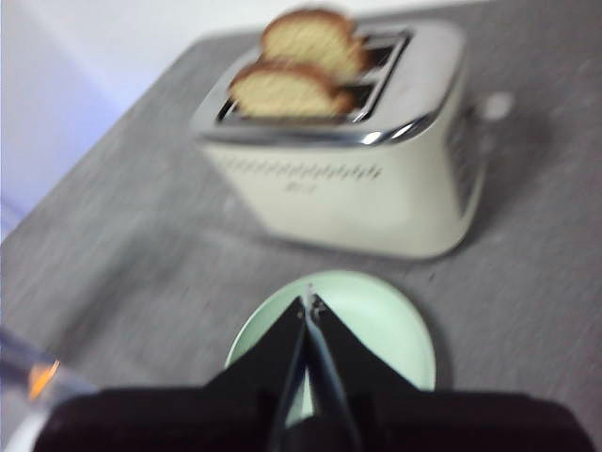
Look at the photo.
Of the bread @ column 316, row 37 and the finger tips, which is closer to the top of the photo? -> The bread @ column 316, row 37 is nearer the top of the photo than the finger tips.
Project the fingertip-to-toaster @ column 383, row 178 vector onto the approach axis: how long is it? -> The toaster @ column 383, row 178 is 8.3 inches ahead.
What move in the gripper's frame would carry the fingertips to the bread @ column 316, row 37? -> The gripper should go 0.3 inches right, 3.6 inches up and 11.5 inches forward.
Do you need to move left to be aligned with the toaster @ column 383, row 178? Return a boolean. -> false
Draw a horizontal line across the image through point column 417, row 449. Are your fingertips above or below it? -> The fingertips appear above point column 417, row 449 in the image.
